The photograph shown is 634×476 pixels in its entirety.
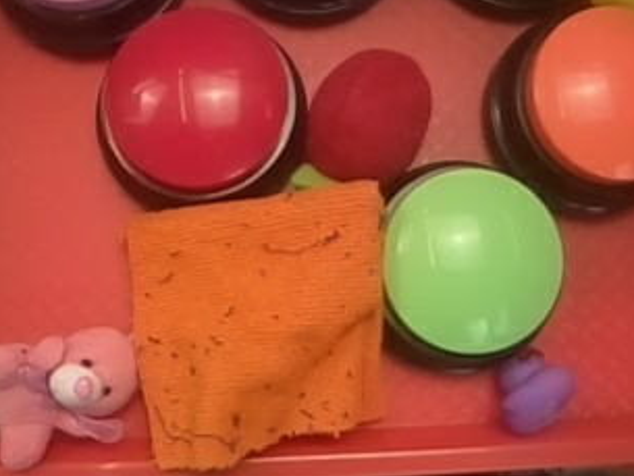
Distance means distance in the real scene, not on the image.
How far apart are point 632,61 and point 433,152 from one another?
0.274 ft

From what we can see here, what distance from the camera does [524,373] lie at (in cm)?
27.6

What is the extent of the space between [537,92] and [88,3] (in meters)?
0.18

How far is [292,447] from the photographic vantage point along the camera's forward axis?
0.890 feet

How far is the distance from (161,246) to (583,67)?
0.18m

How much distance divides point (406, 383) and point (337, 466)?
4.6cm

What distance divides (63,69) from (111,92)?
1.84 inches

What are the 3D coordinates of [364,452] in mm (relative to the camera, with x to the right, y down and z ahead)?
(20, 85, 269)

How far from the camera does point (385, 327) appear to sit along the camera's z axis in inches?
10.92

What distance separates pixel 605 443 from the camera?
0.902ft

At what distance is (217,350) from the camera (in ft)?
0.83

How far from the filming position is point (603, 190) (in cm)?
27.8

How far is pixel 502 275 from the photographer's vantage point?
0.26m

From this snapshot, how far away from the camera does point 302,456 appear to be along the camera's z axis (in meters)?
0.27

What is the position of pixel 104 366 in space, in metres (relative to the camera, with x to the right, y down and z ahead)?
(-0.082, 0.049, 0.260)

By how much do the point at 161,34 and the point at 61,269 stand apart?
10.2cm

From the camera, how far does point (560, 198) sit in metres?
0.29

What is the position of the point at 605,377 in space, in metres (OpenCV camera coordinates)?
(0.123, 0.058, 0.290)
